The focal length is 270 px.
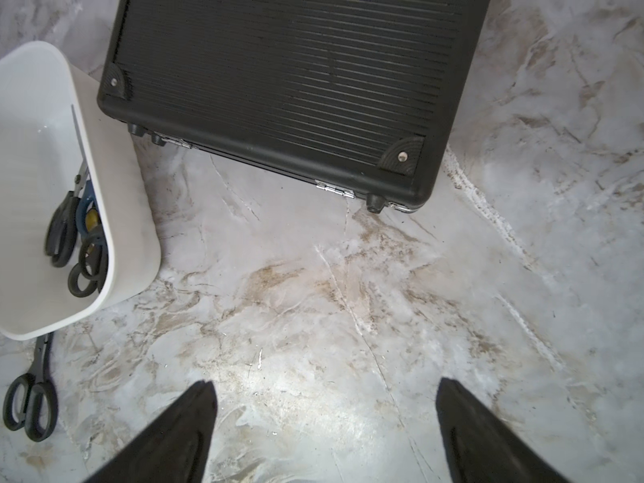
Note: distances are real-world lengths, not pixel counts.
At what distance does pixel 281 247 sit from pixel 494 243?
18.7 centimetres

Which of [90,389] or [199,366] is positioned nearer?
[199,366]

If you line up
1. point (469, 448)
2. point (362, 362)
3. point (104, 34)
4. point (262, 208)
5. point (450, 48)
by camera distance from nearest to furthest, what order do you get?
point (469, 448)
point (450, 48)
point (362, 362)
point (262, 208)
point (104, 34)

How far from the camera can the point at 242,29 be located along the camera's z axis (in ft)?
0.685

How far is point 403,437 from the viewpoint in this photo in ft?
0.774

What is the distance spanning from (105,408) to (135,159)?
10.41 inches

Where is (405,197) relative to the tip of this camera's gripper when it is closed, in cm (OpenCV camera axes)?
(5.4, -7.8, 8.6)

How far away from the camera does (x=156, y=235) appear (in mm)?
296

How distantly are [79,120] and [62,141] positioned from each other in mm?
142

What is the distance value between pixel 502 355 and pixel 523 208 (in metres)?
0.113

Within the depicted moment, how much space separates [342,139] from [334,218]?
0.079 metres

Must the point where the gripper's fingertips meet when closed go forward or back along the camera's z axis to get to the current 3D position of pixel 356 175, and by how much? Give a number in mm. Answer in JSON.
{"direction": "forward", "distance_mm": 92}

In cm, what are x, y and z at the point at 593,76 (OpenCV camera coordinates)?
(21.1, -11.9, 20.4)

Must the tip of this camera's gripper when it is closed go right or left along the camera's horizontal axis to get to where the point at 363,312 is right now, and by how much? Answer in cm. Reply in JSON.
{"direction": "right", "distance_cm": 3.5}

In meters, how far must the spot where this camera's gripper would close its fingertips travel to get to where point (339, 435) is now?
0.194

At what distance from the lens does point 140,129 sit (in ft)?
0.816

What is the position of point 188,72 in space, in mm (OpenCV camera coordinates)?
(-108, -128, 221)

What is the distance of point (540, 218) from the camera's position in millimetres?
212

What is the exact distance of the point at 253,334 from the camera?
27.1 centimetres

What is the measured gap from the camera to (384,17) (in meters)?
0.183

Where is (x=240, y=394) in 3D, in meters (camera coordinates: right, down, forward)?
(-0.081, 0.143, 0.274)

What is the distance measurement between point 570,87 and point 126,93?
363 millimetres

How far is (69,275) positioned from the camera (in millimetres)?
310

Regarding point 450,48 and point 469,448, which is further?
point 450,48

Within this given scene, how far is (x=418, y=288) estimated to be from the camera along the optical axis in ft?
0.767

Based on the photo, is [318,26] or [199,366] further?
[199,366]

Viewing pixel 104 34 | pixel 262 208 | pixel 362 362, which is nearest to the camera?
pixel 362 362
